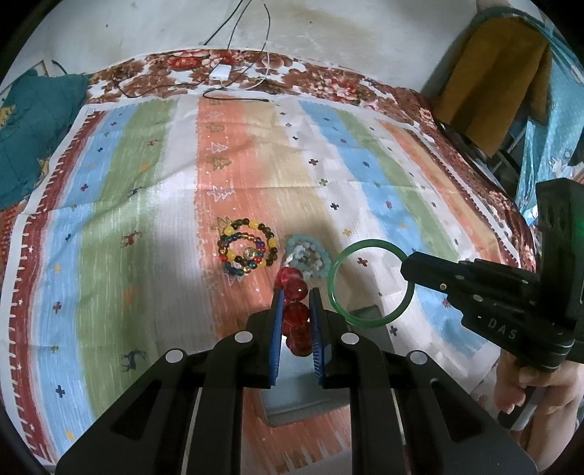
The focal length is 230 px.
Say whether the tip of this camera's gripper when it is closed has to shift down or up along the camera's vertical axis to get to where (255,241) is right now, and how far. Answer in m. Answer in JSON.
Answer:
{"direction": "up", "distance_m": 0.035}

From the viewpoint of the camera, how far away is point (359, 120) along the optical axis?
68.2 cm

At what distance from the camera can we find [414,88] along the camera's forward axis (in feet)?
3.283

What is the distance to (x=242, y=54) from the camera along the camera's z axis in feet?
2.163

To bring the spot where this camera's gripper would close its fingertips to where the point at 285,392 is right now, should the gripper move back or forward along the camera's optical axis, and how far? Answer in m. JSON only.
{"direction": "forward", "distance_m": 0.075}

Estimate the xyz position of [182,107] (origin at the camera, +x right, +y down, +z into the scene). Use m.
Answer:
(-0.292, -0.344, 0.447)

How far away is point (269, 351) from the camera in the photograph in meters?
0.074

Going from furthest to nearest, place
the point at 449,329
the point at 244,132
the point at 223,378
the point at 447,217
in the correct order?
the point at 447,217 > the point at 244,132 > the point at 449,329 > the point at 223,378

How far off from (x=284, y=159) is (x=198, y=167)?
167 millimetres

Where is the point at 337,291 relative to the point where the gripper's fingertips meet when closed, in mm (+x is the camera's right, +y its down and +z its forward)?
(56, 34, 170)

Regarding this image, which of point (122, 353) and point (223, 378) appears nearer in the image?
point (223, 378)

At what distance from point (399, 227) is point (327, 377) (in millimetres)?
404

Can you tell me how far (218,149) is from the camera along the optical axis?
15.67 inches

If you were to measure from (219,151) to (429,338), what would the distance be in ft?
1.626

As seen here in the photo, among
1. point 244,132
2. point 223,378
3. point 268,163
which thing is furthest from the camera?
point 244,132

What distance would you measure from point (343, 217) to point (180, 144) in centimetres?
34.7

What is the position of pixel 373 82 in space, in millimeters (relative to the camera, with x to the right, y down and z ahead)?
(401, -824, 899)

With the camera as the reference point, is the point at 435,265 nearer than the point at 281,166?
Yes

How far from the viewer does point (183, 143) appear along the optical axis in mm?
380

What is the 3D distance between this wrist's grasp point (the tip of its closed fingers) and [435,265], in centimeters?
10.5

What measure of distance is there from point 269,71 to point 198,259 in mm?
789

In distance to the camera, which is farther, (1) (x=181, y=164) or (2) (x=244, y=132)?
(2) (x=244, y=132)

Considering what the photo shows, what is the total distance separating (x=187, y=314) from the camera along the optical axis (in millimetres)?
223

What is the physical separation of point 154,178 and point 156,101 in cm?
35.9

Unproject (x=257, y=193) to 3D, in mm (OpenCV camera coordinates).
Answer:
(-64, -79, 359)

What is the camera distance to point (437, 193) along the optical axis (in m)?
0.564

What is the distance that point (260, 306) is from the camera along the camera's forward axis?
25.8 cm
